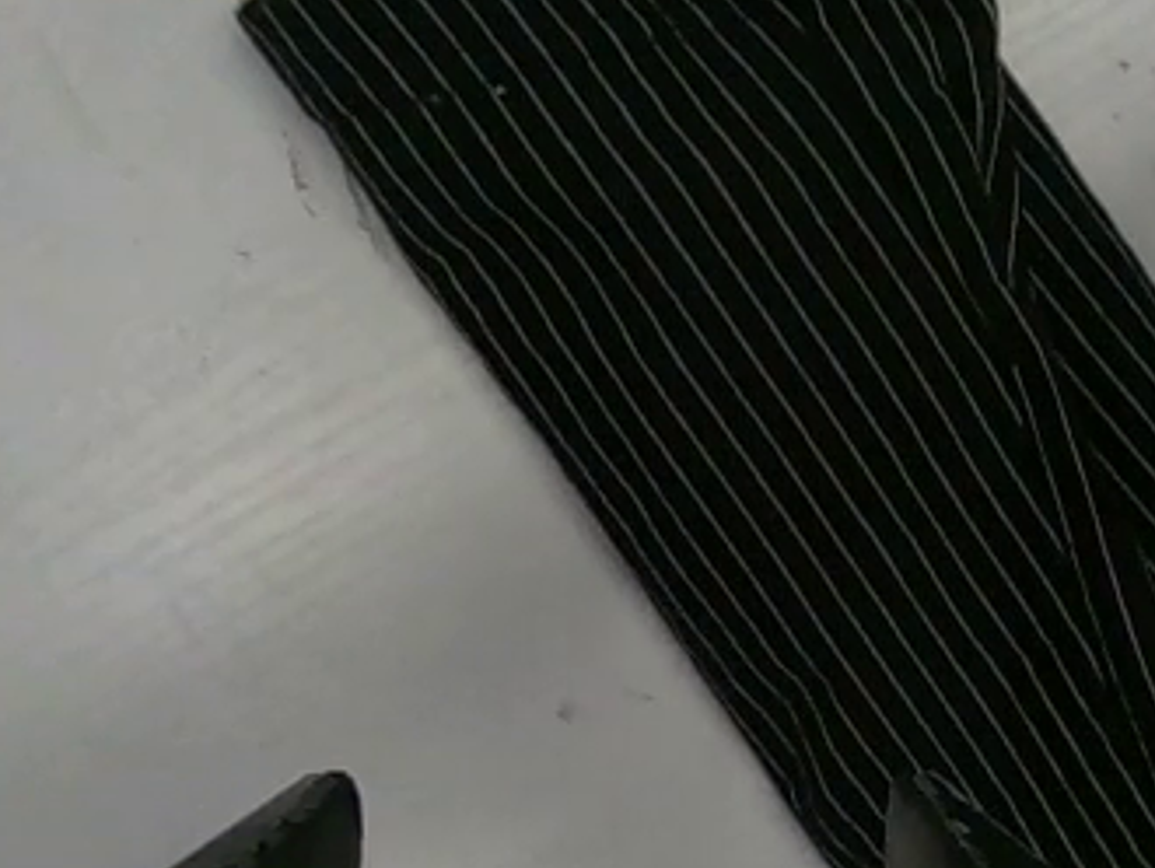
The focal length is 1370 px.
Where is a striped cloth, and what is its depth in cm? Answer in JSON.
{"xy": [635, 33], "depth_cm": 22.2}
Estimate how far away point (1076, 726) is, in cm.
24.0
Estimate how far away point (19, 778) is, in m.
0.227
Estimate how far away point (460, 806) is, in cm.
23.6
